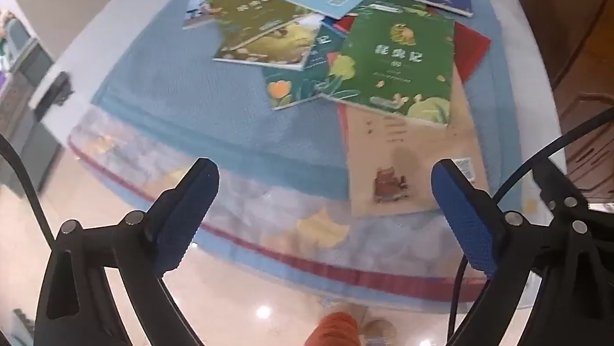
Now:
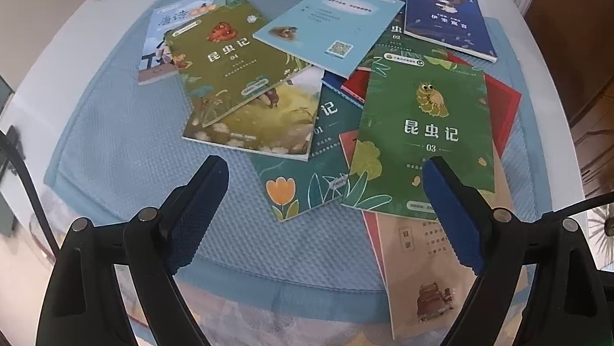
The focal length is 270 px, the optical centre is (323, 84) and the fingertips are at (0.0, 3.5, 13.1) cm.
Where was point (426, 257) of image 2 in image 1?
[385, 144]
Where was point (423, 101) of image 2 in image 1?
[395, 34]
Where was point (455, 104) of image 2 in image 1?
[422, 38]
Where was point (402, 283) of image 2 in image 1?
[362, 163]
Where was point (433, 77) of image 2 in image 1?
[408, 20]
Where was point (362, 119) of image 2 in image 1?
[344, 42]
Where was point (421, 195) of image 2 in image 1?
[383, 94]
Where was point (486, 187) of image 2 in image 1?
[442, 96]
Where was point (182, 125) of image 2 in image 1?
[214, 51]
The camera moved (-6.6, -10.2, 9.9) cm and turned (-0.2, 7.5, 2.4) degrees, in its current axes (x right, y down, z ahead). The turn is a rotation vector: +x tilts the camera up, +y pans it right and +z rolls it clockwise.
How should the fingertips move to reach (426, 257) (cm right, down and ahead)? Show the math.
Match in image 1: (385, 144)
Lens distortion: too large to triangulate
Depth ≈ 21.0 cm
Right of the camera ≈ 10.1 cm
Down from the camera ≈ 16.8 cm
Offset = (right, down, depth) - fingertips = (10.1, 16.8, 21.0) - (0.0, 3.5, 13.1) = (10.1, 13.3, 7.9) cm
Is that point where the fingertips would close? no
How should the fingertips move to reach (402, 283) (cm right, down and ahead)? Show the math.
Match in image 1: (362, 163)
Lens distortion: too large to triangulate
Depth ≈ 19.8 cm
Right of the camera ≈ 7.6 cm
Down from the camera ≈ 18.9 cm
Offset = (right, down, depth) - fingertips = (7.6, 18.9, 19.8) - (0.0, 3.5, 13.1) = (7.6, 15.4, 6.7) cm
Is that point where the fingertips would close? no
